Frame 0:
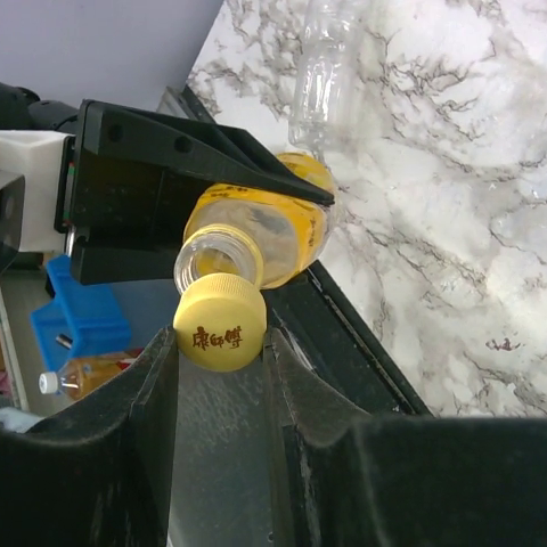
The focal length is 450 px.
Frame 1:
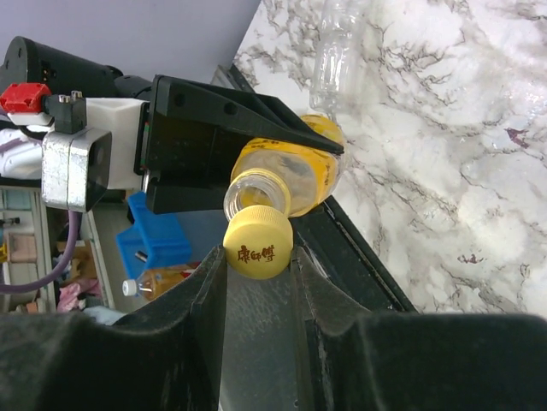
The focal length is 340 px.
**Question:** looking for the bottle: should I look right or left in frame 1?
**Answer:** left

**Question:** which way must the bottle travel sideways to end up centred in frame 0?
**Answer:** right

